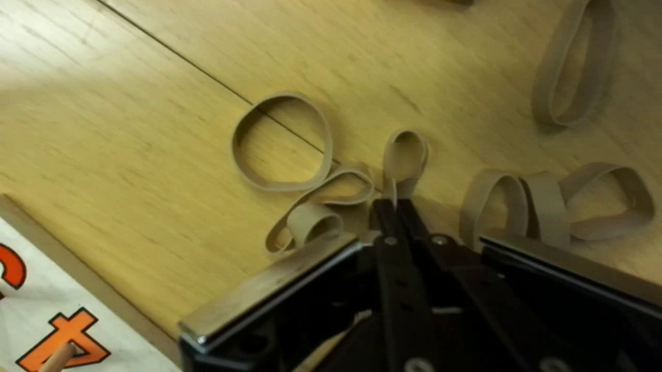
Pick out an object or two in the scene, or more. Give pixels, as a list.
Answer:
- curled band (305, 219)
- round band (281, 186)
- tan rubber band (409, 188)

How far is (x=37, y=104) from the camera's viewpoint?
147mm

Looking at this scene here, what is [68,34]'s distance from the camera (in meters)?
0.142

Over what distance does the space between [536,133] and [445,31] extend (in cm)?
6.4

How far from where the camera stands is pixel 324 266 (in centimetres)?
11.0

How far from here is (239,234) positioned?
17.1cm

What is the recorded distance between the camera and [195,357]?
81 mm

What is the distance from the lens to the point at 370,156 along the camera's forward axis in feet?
0.550

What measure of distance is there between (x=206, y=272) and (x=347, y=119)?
9.4 centimetres

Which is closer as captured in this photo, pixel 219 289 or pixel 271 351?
pixel 271 351

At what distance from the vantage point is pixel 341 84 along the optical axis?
0.158 metres

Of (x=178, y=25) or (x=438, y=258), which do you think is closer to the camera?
(x=438, y=258)

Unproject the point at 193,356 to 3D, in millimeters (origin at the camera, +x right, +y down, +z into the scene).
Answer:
(-29, 36, 81)

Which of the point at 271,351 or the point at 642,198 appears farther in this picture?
the point at 642,198

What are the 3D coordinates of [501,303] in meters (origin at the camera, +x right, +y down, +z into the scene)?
(0.040, 0.027, 0.088)

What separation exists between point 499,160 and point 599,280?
83 millimetres

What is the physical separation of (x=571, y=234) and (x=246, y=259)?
154mm

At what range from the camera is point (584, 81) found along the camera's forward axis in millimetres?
168
